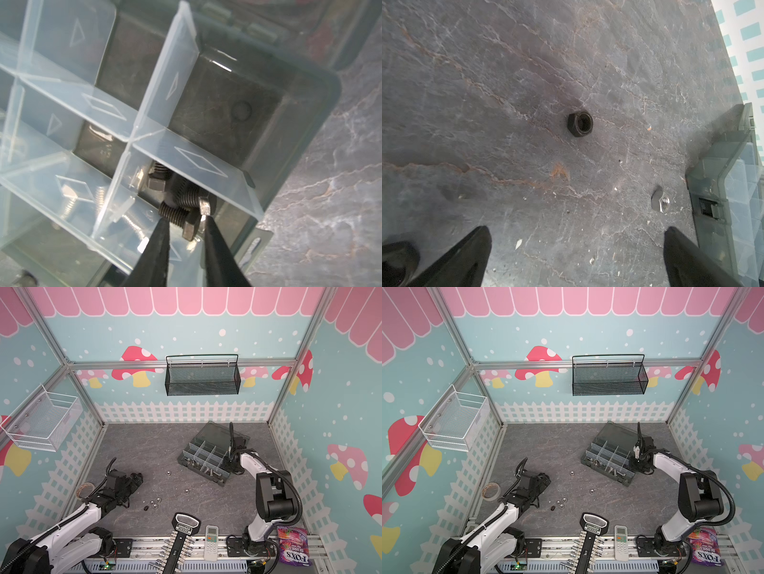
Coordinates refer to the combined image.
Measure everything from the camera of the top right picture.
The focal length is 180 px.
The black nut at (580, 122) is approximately 1.0 in in width.
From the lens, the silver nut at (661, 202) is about 8.8 in away.
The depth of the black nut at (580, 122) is 6.3 in.
